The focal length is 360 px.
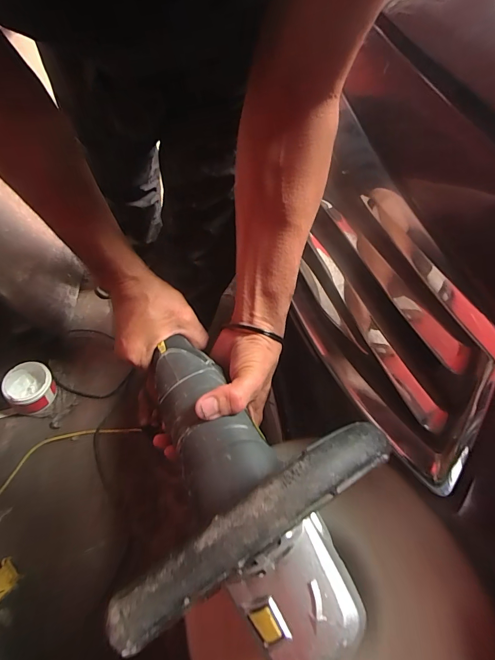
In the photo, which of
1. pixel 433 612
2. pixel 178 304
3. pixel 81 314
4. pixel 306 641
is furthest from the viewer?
pixel 81 314

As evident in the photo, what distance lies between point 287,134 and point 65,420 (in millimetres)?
828

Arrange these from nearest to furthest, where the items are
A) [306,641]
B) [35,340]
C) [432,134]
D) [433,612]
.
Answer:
[306,641], [433,612], [432,134], [35,340]

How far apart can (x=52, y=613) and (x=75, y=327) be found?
2.052 feet

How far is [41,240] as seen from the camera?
0.977m

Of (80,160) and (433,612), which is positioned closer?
(433,612)

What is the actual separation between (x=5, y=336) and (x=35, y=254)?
0.253m

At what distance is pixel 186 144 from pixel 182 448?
400 millimetres

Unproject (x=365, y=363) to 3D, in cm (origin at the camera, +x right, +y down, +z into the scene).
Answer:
(11.8, 3.2, 37.8)

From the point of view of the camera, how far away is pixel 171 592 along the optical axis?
0.639ft

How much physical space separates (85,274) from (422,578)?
3.666 feet

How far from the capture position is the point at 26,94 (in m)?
0.275

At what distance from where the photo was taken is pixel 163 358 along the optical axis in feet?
1.140

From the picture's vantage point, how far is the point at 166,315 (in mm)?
367

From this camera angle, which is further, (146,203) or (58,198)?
(146,203)

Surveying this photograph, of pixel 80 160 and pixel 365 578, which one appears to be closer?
pixel 365 578

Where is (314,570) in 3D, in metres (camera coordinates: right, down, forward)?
(0.041, 0.150, 0.244)

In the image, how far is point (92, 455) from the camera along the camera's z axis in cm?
81.6

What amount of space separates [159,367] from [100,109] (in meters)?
0.348

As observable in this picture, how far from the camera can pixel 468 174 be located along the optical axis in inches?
17.33

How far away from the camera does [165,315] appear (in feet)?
1.204

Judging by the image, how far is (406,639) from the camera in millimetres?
270

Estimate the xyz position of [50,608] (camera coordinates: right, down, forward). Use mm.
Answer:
(-355, 494, 660)
